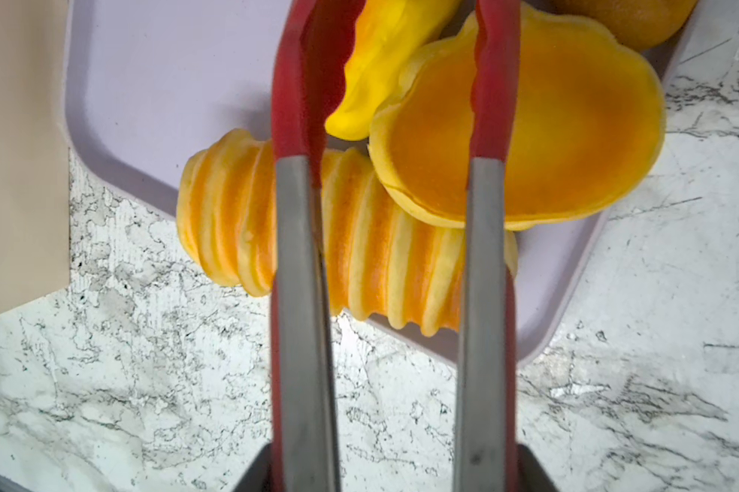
If you subtract the horizontal image position of the tart shell located at (571, 126) from that of the ribbed roll located at (383, 252), measured from the left edge, is the result positive?

No

Viewed from the camera, which direction does the tart shell located at (571, 126) move if it trades places with the ribbed roll located at (383, 252): right or left?

Left

If the robot must leave behind whichever item appears nearer the bottom of the photo, which of the tart shell located at (571, 126) or the ribbed roll located at (383, 252) does it take?

The tart shell

